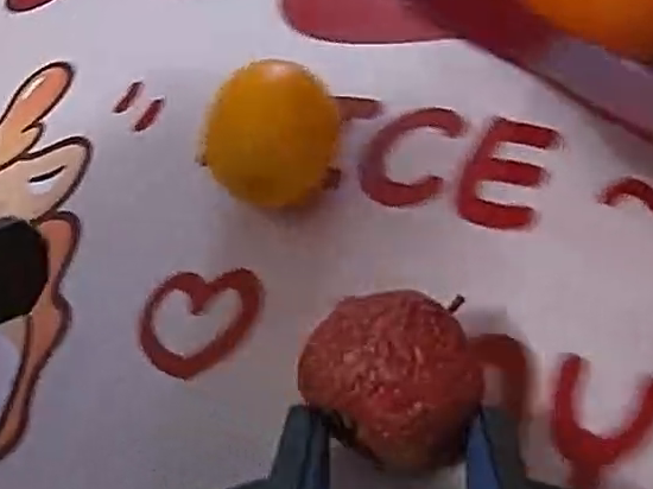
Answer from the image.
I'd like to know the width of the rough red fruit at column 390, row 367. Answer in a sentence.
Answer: Width-wise, the rough red fruit at column 390, row 367 comes in at 3.0 centimetres.
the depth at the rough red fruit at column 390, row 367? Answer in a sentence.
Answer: The photo places the rough red fruit at column 390, row 367 at a depth of 11.6 centimetres.
